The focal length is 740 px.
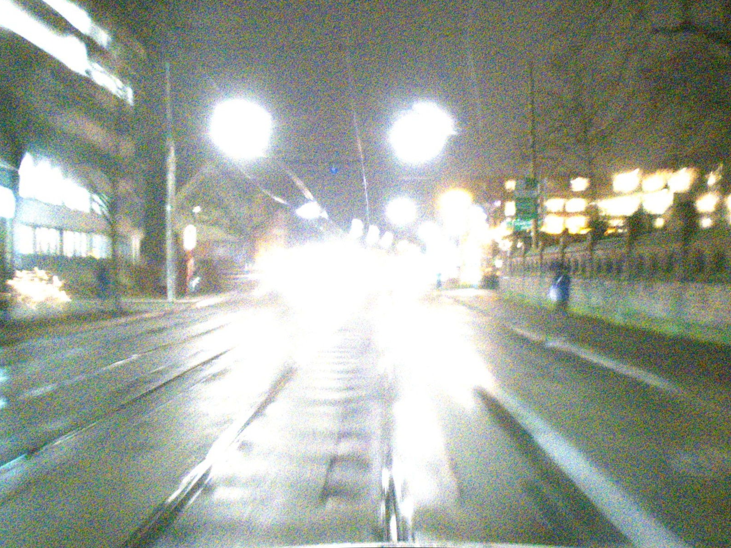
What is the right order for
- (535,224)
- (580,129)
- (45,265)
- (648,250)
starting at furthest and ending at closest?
(45,265)
(535,224)
(580,129)
(648,250)

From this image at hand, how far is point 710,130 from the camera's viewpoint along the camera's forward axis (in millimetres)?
25073

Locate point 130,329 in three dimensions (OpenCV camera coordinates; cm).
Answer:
(-656, 148, 2097)

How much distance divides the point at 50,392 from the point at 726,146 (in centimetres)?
2043

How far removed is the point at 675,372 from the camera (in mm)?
11033

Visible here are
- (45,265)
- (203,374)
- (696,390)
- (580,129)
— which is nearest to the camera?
(696,390)

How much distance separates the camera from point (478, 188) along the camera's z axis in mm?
59042

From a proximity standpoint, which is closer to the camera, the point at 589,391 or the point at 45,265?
the point at 589,391

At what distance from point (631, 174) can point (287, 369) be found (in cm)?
2166

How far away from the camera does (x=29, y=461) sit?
6.46 metres

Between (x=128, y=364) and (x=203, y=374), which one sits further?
(x=128, y=364)

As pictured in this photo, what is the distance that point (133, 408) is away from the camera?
28.6ft

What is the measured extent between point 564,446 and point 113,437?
422 centimetres

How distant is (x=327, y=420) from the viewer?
7753 millimetres

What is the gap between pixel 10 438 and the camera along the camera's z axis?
7.03m

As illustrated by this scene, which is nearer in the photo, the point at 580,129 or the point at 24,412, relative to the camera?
the point at 24,412

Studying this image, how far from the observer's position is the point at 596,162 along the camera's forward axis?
30688mm

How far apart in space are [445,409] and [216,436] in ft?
9.24

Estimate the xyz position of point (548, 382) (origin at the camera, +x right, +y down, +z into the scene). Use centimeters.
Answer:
(266, 150, 1062)

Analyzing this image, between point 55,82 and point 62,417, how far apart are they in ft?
38.4

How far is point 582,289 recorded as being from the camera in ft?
78.6

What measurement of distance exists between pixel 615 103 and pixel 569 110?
6.93m

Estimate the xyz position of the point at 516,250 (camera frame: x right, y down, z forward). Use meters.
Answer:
(7.60, -1.14, 36.82)
